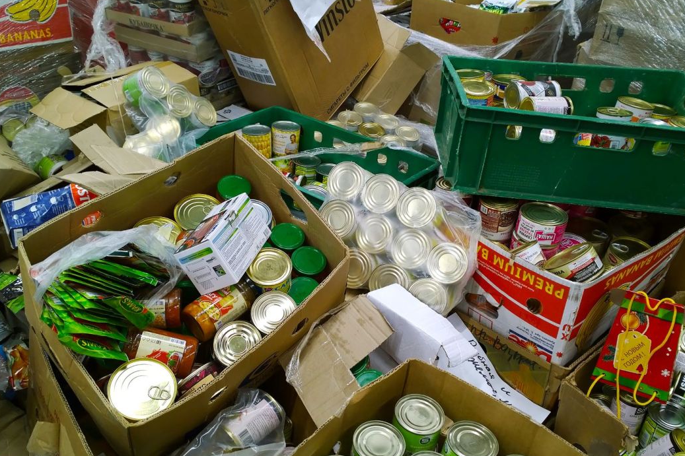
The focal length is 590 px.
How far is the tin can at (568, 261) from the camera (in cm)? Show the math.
Edges: (542, 268), (591, 243)
Real size ≈ 15.3 cm
Size in pixels = √((591 − 542)² + (268 − 243)²) = 55 px
Distance from the camera = focal length × real size / size in pixels = 590 × 15.3 / 55 = 164.1 cm
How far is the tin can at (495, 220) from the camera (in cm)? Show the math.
Edges: (499, 198), (499, 242)
Real size ≈ 13.7 cm
Size in pixels = 242 − 198 = 44 px
Distance from the camera = focal length × real size / size in pixels = 590 × 13.7 / 44 = 183.7 cm
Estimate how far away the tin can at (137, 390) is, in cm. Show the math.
Edges: (105, 390), (177, 390)
Real size ≈ 15.5 cm
Size in pixels = 177 − 105 = 72 px
Distance from the camera = focal length × real size / size in pixels = 590 × 15.5 / 72 = 127.0 cm
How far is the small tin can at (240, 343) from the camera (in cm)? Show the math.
Edges: (214, 358), (252, 324)
Real size ≈ 12.6 cm
Size in pixels = √((252 − 214)² + (358 − 324)²) = 51 px
Distance from the camera = focal length × real size / size in pixels = 590 × 12.6 / 51 = 145.8 cm
